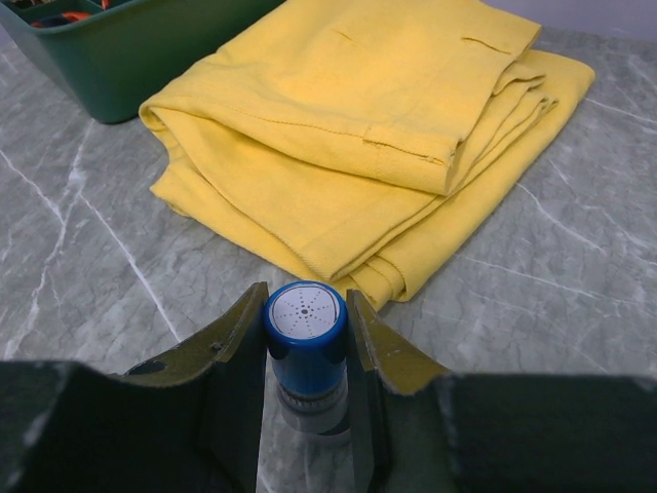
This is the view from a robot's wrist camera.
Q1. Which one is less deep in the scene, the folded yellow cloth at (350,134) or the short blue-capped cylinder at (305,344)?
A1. The short blue-capped cylinder is closest.

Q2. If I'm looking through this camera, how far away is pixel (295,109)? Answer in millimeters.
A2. I'd say 271 millimeters.

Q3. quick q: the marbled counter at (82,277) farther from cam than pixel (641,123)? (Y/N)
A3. N

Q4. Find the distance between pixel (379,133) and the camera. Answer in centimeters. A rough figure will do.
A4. It's roughly 24 centimeters from the lens.

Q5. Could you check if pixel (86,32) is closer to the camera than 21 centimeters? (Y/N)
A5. N

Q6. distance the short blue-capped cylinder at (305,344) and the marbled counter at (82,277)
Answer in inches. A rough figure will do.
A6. Roughly 8 inches.

